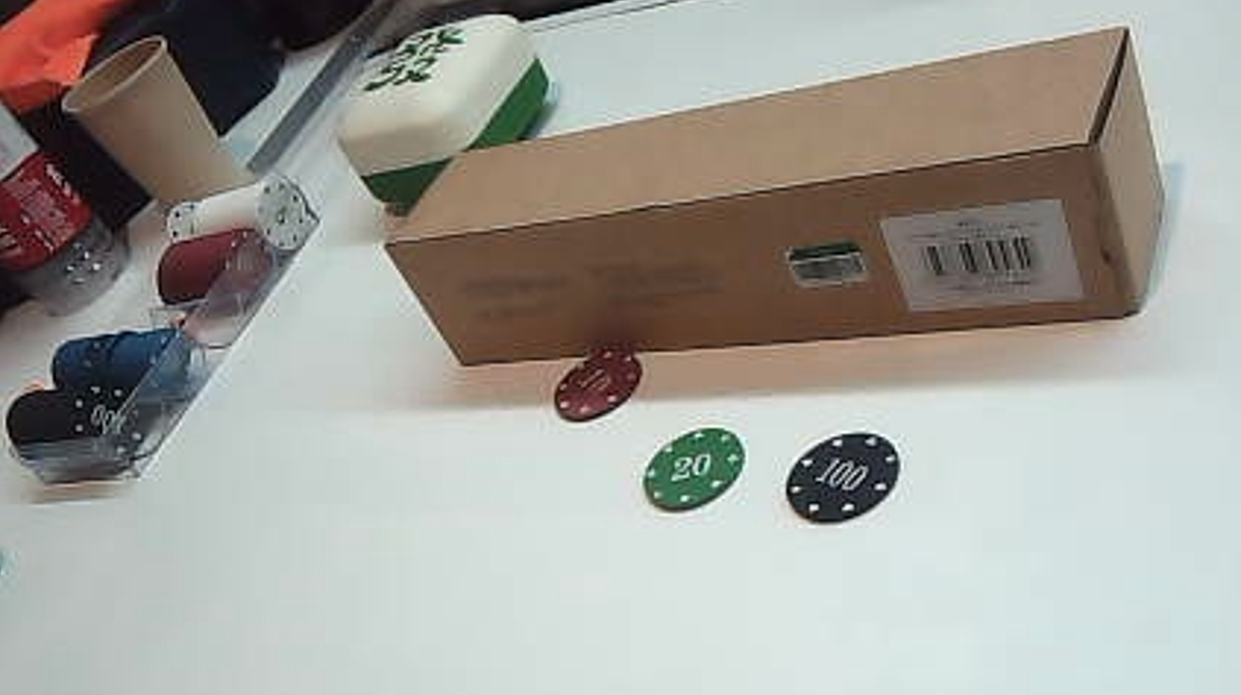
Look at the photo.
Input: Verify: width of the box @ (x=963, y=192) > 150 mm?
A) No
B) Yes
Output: A
